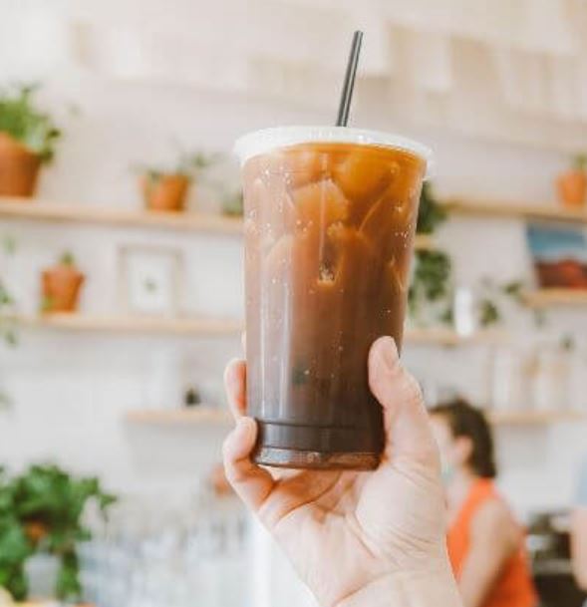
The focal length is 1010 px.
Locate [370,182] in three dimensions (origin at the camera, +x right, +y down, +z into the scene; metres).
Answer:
(0.08, -0.13, 1.10)

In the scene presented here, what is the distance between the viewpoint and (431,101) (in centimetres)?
466

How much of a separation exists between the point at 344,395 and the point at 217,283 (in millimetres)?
3484

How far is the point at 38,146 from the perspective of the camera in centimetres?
407

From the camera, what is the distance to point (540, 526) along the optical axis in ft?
15.4

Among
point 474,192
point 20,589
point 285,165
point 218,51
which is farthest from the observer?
point 474,192

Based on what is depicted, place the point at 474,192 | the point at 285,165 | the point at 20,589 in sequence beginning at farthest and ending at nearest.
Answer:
the point at 474,192 > the point at 20,589 > the point at 285,165

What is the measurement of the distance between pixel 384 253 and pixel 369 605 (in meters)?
0.42

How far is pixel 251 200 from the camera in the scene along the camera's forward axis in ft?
3.80

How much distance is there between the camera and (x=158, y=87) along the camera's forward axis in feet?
14.7

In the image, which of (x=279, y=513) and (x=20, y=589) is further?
(x=20, y=589)

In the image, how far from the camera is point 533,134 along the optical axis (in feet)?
16.6

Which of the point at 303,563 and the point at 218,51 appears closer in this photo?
the point at 303,563

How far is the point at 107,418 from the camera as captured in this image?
4.32 metres

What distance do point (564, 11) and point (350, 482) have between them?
271 cm

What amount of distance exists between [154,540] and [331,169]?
264 cm

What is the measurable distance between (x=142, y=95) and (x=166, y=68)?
506 mm

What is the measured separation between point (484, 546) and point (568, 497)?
6.52 ft

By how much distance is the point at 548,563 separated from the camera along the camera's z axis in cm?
445

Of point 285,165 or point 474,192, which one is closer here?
point 285,165

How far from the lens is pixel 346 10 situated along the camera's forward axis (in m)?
3.72

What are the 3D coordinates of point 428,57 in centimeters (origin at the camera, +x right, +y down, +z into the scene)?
(55, -101, 414)

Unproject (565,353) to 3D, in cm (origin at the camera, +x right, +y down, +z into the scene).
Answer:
(140, 26, 521)
